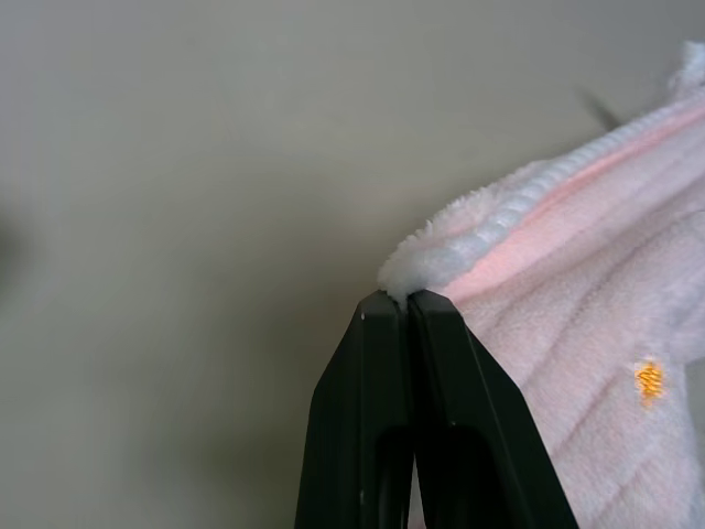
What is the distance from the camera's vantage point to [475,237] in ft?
0.354

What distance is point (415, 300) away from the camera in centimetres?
8.4

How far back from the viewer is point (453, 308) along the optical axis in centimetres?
8.0

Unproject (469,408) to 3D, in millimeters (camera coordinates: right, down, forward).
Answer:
(16, 20, 61)

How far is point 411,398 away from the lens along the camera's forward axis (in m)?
0.063

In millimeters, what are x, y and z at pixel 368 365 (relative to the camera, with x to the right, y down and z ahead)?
(2, 15, 66)

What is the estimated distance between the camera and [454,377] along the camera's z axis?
6.4cm

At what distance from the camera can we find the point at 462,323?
0.075 meters

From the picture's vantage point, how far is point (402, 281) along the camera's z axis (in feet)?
0.294

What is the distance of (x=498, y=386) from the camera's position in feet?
0.215

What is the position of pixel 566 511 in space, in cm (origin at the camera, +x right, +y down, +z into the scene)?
(2.7, 3.1, 5.3)

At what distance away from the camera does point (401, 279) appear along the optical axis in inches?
3.54
